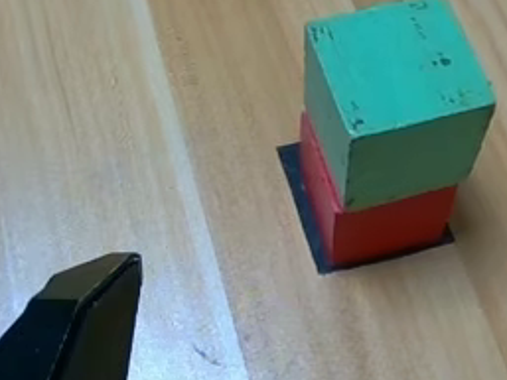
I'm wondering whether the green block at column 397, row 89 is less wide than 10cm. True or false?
true
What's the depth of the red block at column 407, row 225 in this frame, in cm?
Roughly 24.9cm.
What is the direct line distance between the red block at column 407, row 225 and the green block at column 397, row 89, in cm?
They're about 5.7cm apart.
